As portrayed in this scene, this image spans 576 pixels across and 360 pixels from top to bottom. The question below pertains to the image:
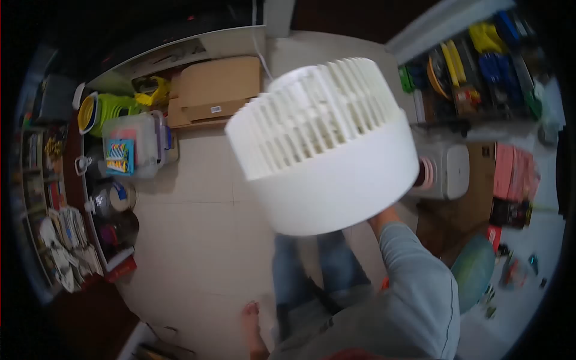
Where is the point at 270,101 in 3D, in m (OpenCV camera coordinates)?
(-0.017, -0.062, 0.149)

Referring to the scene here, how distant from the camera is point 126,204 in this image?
34.90 inches

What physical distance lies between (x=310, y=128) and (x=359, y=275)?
0.527m

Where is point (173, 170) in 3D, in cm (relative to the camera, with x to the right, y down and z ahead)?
(-77.0, -1.7, 104.1)

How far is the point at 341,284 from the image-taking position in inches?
17.74

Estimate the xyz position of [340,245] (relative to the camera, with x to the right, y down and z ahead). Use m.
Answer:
(0.194, 0.286, 0.667)

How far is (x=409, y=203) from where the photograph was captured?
4.610ft

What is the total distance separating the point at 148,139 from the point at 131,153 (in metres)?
0.120

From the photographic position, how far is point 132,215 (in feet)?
3.052

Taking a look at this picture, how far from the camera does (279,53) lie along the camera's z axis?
1.025 m

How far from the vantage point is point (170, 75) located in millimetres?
786

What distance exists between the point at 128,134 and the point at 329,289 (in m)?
1.078

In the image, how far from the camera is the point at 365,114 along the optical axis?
0.144m

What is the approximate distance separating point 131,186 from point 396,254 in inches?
55.64

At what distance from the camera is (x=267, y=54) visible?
3.267 feet

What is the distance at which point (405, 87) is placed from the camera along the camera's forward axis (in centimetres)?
108.4
